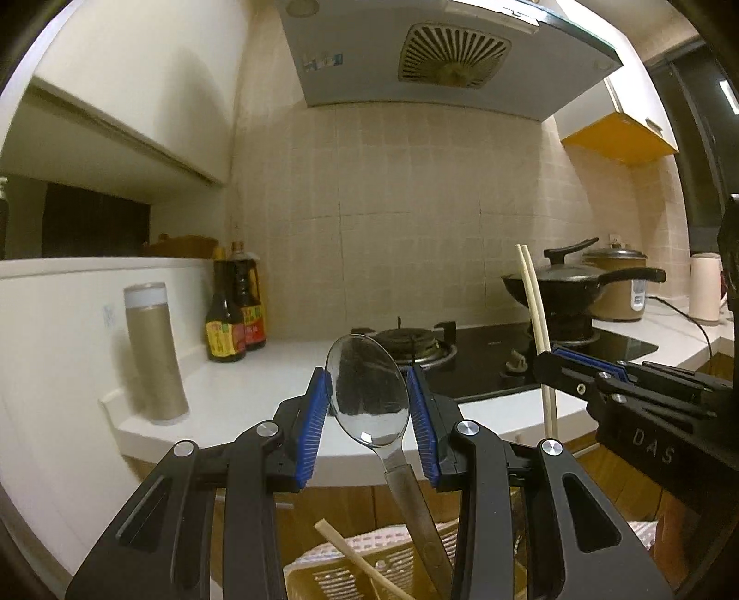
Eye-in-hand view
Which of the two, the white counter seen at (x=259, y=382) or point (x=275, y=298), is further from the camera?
point (x=275, y=298)

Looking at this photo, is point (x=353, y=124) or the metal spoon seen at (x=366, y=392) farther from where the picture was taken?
point (x=353, y=124)

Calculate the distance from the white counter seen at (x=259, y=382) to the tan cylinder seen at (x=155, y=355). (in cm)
21.4

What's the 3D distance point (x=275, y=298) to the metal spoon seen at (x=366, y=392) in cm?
79.3

